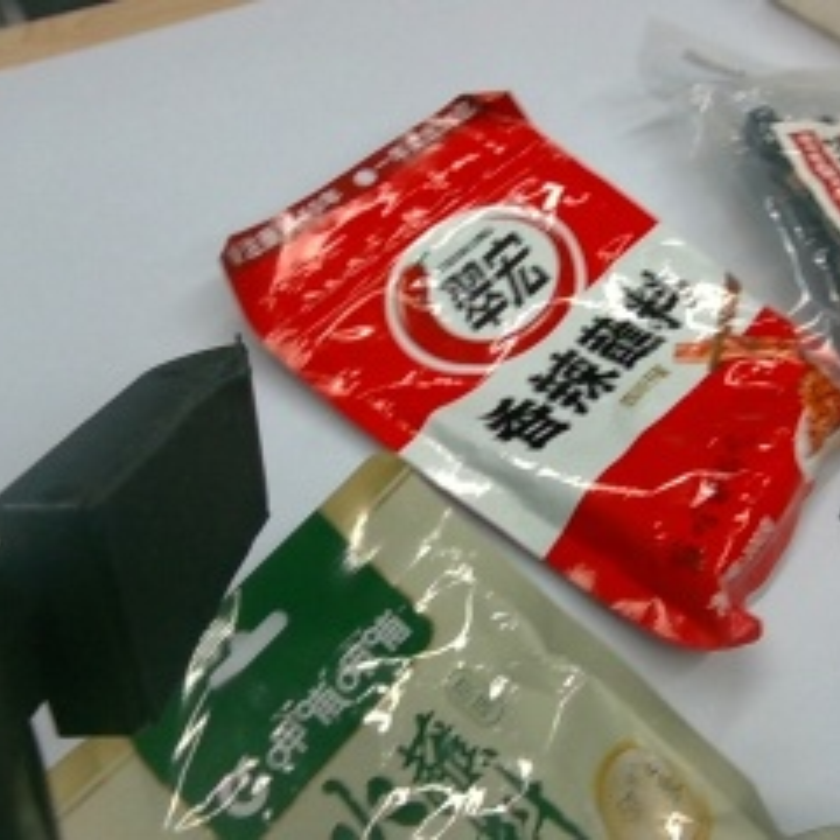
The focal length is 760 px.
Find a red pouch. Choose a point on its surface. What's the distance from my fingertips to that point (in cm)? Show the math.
Where the fingertips would meet: at (540, 387), depth ≈ 10.8 cm
Red pouch: at (519, 330), depth ≈ 28.4 cm
Forward = object depth - fingertip depth = 28.4 - 10.8 = 17.6 cm
Right of the fingertips ≈ 0.0 cm
Down from the fingertips ≈ -2.9 cm
Straight-line distance = √(forward² + right² + down²) = √(17.6² + 0.0² + (-2.9)²) = 17.8 cm
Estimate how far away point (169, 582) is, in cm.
7.6
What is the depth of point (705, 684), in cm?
21.8
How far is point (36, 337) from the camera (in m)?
0.269
